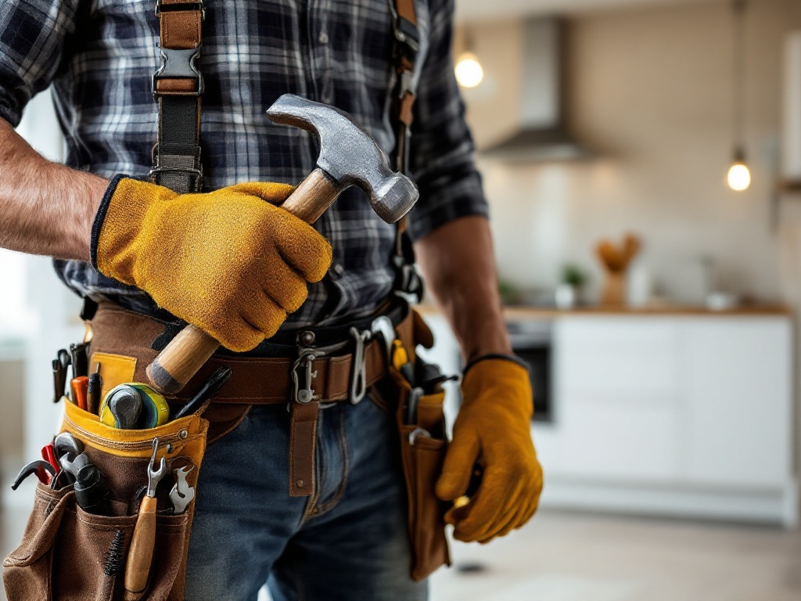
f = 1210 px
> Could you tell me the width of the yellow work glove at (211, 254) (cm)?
I'd estimate 11.9 cm.
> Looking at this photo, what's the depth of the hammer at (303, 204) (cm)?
The hammer at (303, 204) sits about 105.5 cm away.
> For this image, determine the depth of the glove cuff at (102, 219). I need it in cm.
Looks like 101.5 cm.
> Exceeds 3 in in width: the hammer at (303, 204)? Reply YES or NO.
YES
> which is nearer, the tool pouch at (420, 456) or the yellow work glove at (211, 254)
That would be the yellow work glove.
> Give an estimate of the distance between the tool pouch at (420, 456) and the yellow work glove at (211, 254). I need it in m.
Close to 0.387 m.
